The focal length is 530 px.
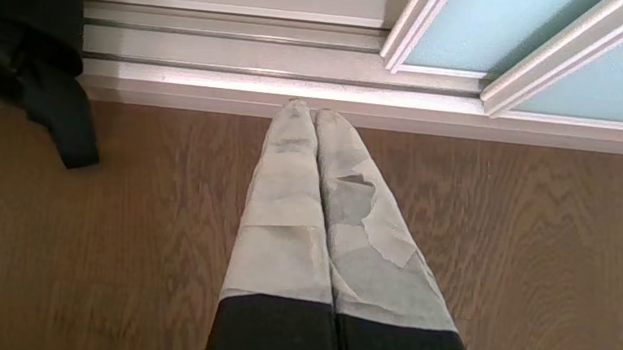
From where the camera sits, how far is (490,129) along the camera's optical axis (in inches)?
24.43

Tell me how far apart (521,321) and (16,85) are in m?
0.599

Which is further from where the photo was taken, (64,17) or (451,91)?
(451,91)

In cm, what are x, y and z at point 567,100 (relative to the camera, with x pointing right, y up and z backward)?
(24.3, 7.2, -52.6)

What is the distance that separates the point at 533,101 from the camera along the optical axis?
53.7 centimetres

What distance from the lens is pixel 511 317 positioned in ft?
2.052

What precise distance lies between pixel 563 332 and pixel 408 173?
24.7 cm

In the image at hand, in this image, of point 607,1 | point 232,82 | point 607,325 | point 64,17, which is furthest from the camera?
point 607,325

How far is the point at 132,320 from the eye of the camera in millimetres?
578

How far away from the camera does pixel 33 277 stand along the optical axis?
572 millimetres

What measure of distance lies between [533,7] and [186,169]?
390mm

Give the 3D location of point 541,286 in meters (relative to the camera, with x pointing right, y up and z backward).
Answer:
(0.260, -0.127, -0.634)

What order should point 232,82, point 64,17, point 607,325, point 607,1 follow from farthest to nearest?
point 607,325 > point 232,82 > point 64,17 > point 607,1

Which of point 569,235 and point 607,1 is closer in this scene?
point 607,1

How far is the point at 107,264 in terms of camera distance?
584 millimetres

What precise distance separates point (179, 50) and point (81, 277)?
0.912 feet

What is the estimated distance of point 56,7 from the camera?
1.570 ft

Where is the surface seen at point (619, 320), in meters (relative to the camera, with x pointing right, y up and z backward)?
(0.348, -0.165, -0.640)

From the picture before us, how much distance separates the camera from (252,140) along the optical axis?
0.621 metres

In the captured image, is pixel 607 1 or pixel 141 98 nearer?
pixel 607 1

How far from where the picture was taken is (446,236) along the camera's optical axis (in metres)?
0.629

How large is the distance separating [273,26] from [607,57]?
0.320 metres

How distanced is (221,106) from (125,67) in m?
0.117
